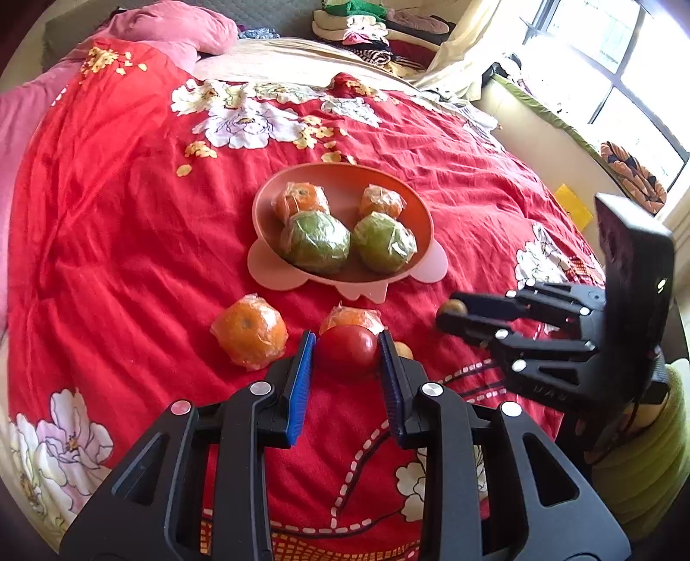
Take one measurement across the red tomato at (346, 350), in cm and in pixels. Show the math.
True span ~ 2.2 cm
Edge pixels: (346, 324), (346, 375)
Apparent span = 375 - 324 = 51 px
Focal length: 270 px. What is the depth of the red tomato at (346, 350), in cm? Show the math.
Distance = focal length * true span / apparent span = 270 * 2.2 / 51 = 11.6 cm
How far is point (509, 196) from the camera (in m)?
0.349
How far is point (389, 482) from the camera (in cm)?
12.3
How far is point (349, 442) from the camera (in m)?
0.136
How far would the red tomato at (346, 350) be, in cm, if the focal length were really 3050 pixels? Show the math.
Distance = focal length * true span / apparent span = 3050 * 2.2 / 51 = 131.6 cm
